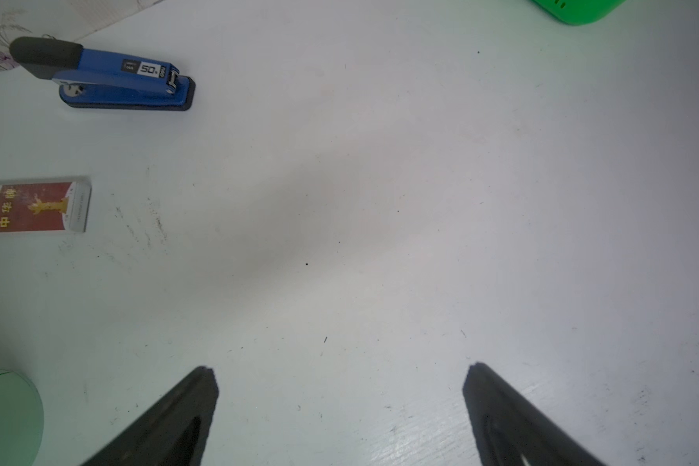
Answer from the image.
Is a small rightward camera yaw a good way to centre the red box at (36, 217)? no
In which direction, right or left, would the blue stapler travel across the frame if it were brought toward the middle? right
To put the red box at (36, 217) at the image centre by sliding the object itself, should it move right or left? right
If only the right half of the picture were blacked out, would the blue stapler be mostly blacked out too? no
